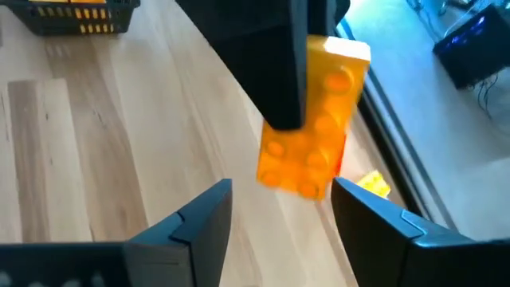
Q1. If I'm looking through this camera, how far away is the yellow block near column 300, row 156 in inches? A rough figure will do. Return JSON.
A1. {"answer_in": 4}

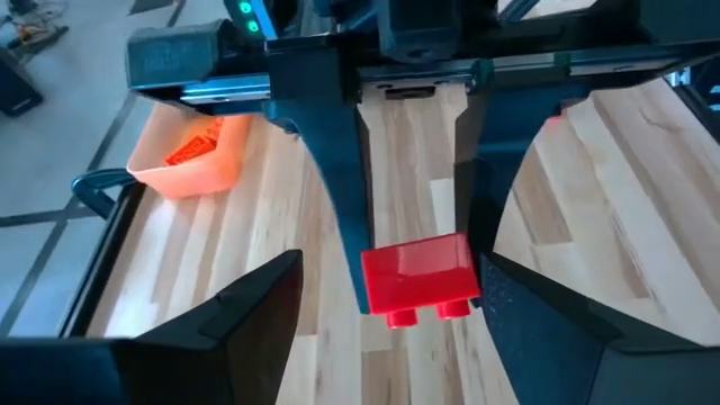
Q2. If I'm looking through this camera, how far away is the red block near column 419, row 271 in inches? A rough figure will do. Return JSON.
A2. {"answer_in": 4}

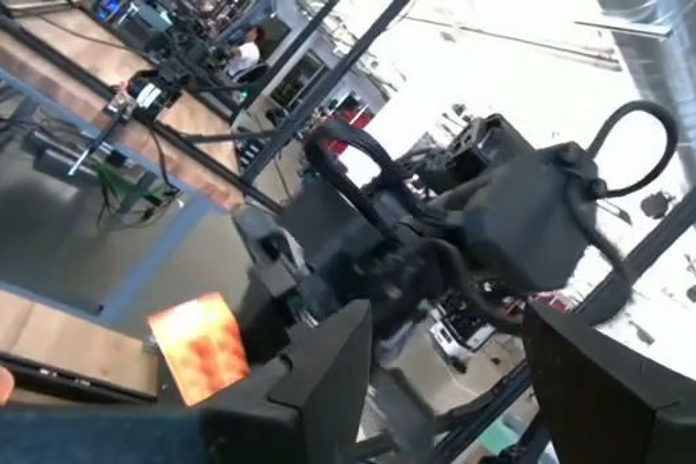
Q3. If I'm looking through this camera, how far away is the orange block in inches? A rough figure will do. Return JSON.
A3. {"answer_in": 9}

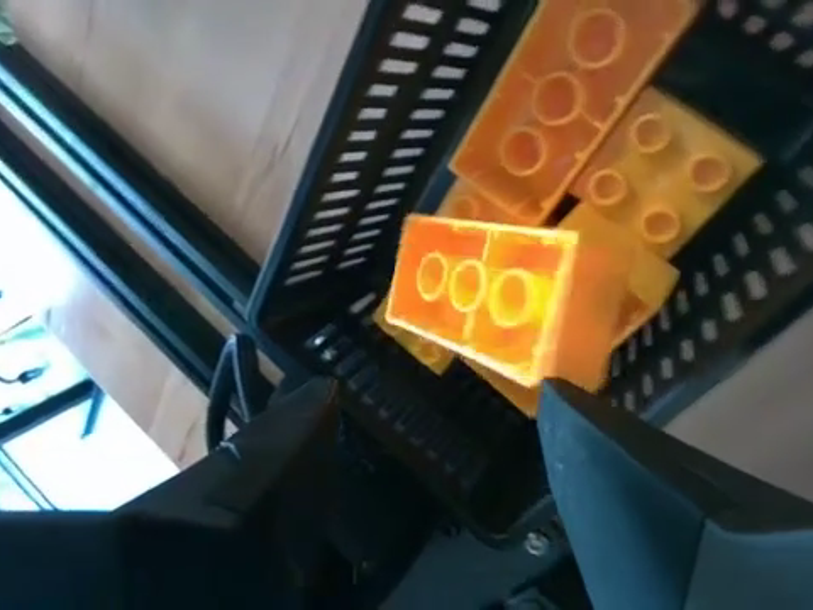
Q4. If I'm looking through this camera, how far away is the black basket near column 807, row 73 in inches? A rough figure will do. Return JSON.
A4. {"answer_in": 5}

